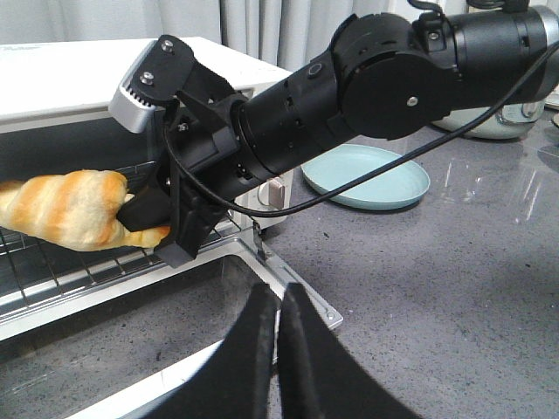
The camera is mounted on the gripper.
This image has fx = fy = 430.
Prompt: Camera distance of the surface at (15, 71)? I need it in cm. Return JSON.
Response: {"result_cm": 36.4}

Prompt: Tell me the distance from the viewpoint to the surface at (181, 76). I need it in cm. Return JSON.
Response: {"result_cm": 25.4}

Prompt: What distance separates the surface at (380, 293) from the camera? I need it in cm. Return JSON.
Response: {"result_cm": 45.8}

